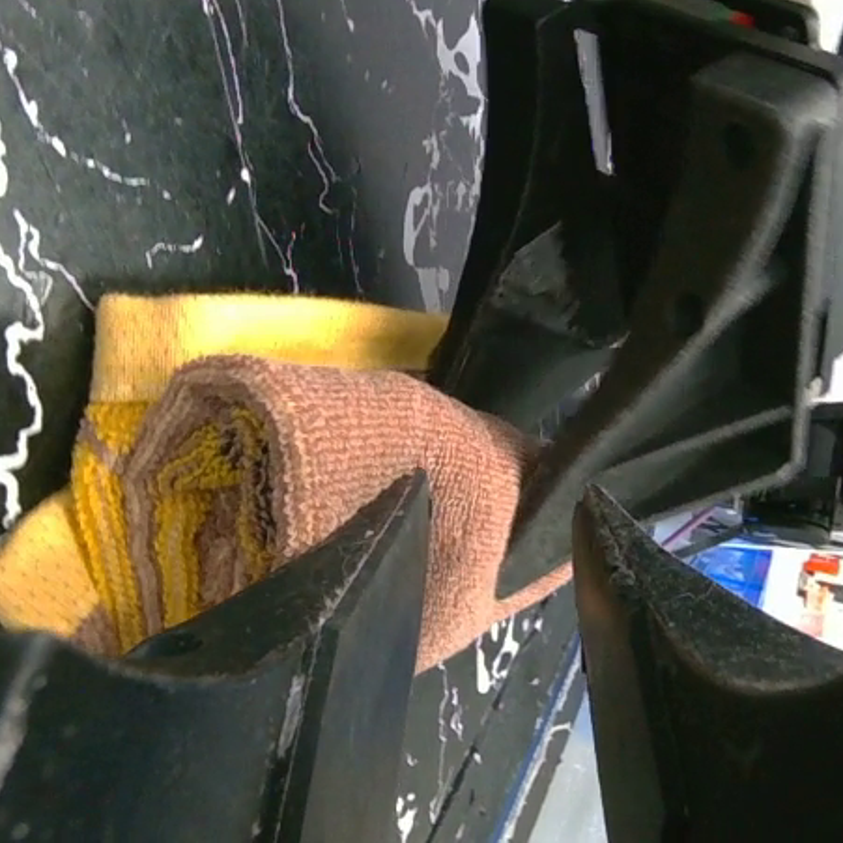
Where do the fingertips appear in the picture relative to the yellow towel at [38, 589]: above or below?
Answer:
Above.
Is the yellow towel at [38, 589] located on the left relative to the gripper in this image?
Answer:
Yes.
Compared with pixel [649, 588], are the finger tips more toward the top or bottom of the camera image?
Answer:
Top.
